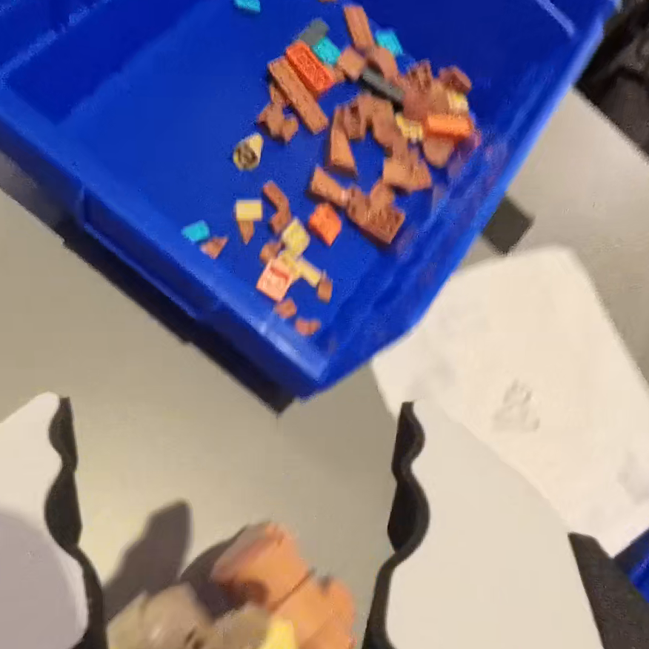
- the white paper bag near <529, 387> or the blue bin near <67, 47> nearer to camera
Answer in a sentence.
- The blue bin is the nearer one.
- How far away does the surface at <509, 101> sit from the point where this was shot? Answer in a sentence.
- The camera is 44.0 cm from the surface at <509, 101>.
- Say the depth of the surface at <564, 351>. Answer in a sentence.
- It's 40.9 cm away.
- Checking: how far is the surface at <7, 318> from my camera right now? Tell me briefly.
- Approximately 27.4 cm.
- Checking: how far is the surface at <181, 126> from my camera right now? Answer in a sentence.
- That's 36.4 cm.
